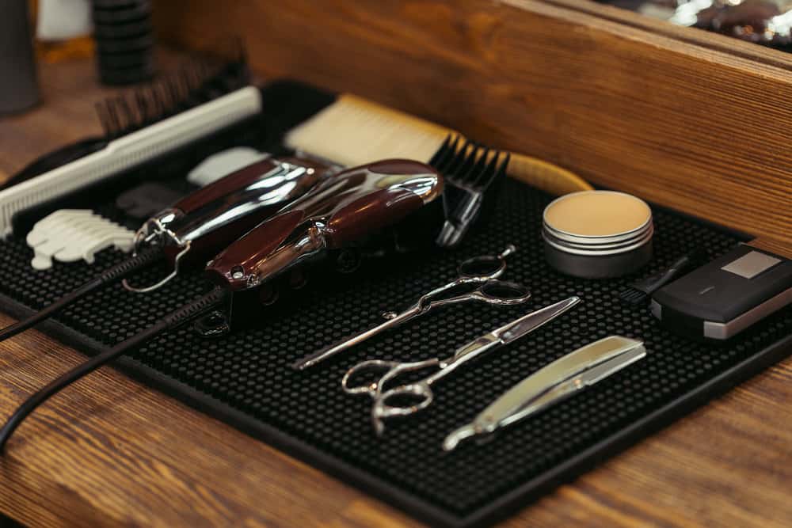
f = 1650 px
**Depth of the black bristle brush at column 662, row 278 from the viewer?**
The distance from the camera to the black bristle brush at column 662, row 278 comes out to 1103 millimeters.

**Please tell me the depth of the hair cutting scissors at column 443, row 366 as seen from the camera.**
Looking through the camera, the hair cutting scissors at column 443, row 366 is about 1028 millimeters away.

**Does the gap between the lens and the barber neck brush at column 403, row 138 exceed 2400 millimeters?**
no

**Estimate the distance that separates the black bristle brush at column 662, row 278 and the barber neck brush at column 403, row 138.**
A straight line from the black bristle brush at column 662, row 278 to the barber neck brush at column 403, row 138 would be 260 millimeters long.

**How far back from the lens is the open metal tin?**
From the lens, the open metal tin is about 1107 millimeters away.

**Straight-line distance, the hair cutting scissors at column 443, row 366 to the open metal tin at column 597, row 233?**
In the real scene, the hair cutting scissors at column 443, row 366 and the open metal tin at column 597, row 233 are separated by 156 millimeters, point to point.

**Find the distance between pixel column 527, row 278 and the camera.**
From the lens, pixel column 527, row 278 is about 1121 millimeters away.

**How far does pixel column 787, row 333 lie from the point of view of this shot?**
Looking through the camera, pixel column 787, row 333 is about 1061 millimeters away.

